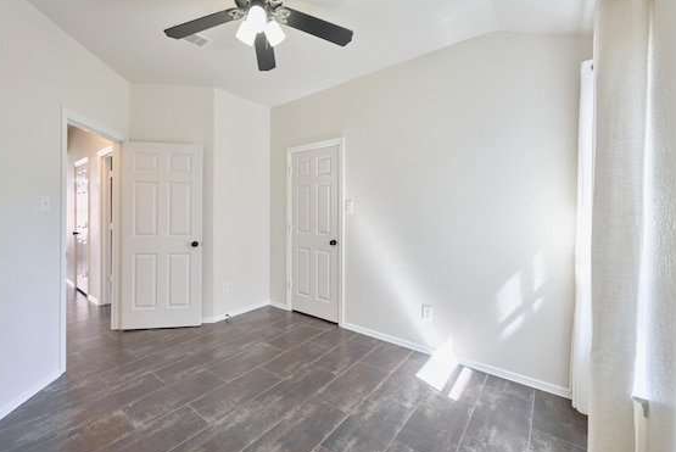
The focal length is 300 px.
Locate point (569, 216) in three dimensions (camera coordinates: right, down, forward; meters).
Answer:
(1.60, -0.08, 2.18)

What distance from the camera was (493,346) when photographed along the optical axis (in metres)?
2.50

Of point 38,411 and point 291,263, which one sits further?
point 291,263

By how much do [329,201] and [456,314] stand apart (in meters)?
1.70

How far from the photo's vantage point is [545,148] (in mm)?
2228

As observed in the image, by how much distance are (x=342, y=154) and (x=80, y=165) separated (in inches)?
166

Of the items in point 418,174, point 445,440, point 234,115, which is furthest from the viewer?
point 234,115

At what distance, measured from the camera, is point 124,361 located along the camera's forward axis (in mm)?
2480

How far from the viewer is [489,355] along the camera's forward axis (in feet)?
8.27

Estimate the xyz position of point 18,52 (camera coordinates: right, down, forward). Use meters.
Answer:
(-2.12, -1.15, 1.80)

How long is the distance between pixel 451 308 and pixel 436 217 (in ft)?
2.61

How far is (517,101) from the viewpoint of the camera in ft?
7.56

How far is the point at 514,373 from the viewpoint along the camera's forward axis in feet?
7.93

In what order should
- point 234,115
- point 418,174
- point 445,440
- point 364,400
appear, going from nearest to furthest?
point 445,440 < point 364,400 < point 418,174 < point 234,115

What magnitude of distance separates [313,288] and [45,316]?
2.39 meters

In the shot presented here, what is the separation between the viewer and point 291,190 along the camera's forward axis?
12.4ft

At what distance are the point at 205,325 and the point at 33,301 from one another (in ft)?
5.12

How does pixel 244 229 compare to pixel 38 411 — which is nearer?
pixel 38 411

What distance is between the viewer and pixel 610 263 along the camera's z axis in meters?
1.19

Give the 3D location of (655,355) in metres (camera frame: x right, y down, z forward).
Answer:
(1.06, 0.43, 1.10)

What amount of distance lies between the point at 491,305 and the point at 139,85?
4070 millimetres

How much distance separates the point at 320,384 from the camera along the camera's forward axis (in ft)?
7.49

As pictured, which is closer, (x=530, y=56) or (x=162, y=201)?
(x=530, y=56)
